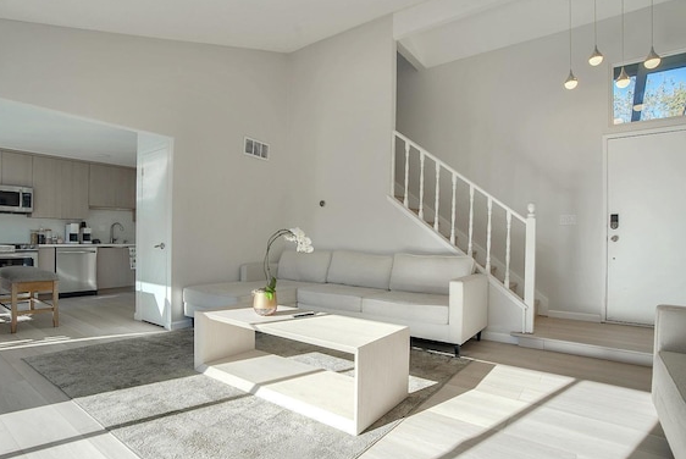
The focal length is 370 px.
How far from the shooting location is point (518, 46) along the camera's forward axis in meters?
4.77

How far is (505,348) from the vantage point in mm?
3390

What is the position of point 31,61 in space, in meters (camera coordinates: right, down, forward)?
(-2.59, -1.39, 3.03)

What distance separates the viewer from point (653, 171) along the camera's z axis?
3969 millimetres

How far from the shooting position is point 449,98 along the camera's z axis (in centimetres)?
529

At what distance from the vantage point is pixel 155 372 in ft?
8.53

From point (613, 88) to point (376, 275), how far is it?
132 inches

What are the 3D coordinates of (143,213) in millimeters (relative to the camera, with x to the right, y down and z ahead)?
(-2332, -190, 4257)

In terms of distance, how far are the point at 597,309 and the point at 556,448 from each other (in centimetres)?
305

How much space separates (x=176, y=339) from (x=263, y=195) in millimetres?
2171

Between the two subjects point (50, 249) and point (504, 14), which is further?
point (50, 249)

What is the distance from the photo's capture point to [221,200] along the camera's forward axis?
4.44 meters

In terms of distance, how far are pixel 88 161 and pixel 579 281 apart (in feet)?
25.6

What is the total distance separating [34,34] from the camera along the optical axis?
10.0ft

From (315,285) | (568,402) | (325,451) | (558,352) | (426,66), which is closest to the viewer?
(325,451)

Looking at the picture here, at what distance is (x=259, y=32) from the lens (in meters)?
4.28

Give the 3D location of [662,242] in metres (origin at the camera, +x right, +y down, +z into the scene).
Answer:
(3.30, 0.14, 3.91)

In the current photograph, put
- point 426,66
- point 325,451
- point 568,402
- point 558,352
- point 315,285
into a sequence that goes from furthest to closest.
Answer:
point 426,66
point 315,285
point 558,352
point 568,402
point 325,451

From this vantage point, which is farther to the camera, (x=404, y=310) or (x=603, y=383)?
(x=404, y=310)

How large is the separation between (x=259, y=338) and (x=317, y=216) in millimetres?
1984

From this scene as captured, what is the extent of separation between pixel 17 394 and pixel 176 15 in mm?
3289

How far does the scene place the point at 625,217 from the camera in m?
4.09

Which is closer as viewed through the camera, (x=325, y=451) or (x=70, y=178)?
(x=325, y=451)
